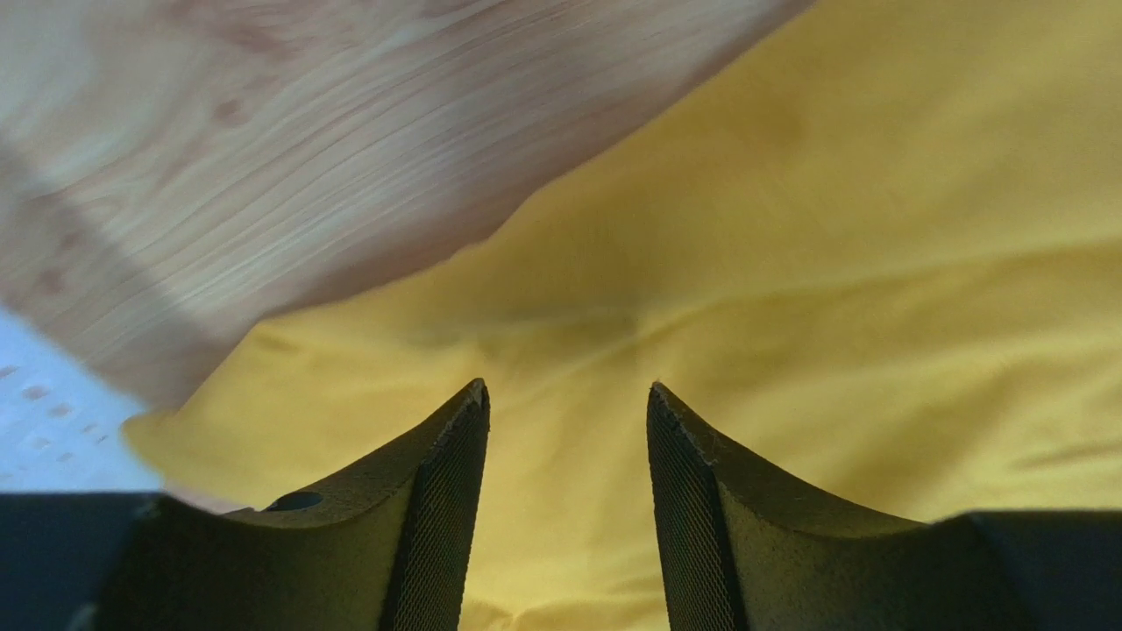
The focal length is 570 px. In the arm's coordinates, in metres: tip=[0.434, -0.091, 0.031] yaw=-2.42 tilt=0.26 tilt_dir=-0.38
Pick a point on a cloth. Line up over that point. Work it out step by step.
Cloth: at (827, 255)
Spot straight below the gripper: (573, 354)
Error right in the image ≈ 0.059 m
Error up in the image ≈ 0.039 m
Image right, in the arm's axes = (cos(yaw), sin(yaw)) = (cos(-2.42), sin(-2.42)) = (-0.751, -0.661)
Image up, in the arm's axes = (-sin(yaw), cos(yaw)) = (0.661, -0.751)
Move = error right × image right + error up × image up = 0.059 × (-0.751, -0.661) + 0.039 × (0.661, -0.751) = (-0.019, -0.068) m
New position = tip + move = (0.434, -0.091) + (-0.019, -0.068) = (0.415, -0.159) m
Distance to move = √((-0.019)² + (-0.068)²) = 0.071 m
Lined up before moving (within 0.02 m)? 0.071 ≥ 0.02, so no
